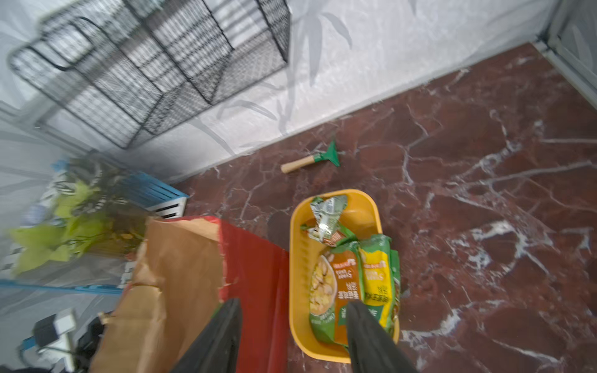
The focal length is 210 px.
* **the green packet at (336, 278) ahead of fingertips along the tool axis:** 19.0 centimeters
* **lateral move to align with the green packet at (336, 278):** 7.4 centimeters to the right
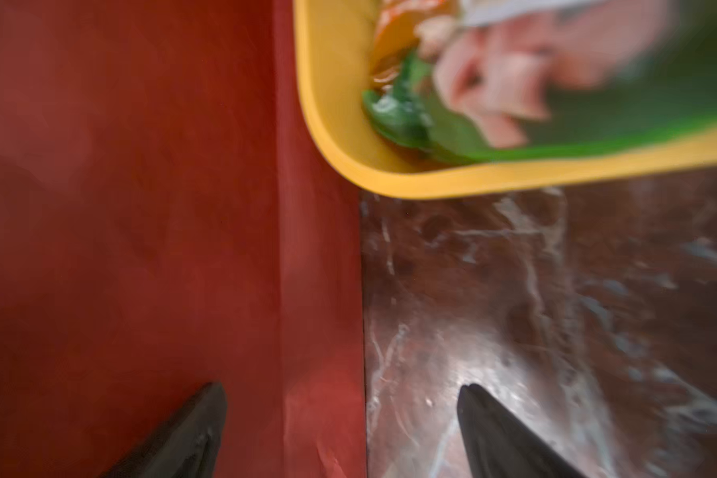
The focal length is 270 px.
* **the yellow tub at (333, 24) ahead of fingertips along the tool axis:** 6.6 centimeters
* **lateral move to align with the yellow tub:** 0.3 centimeters to the left
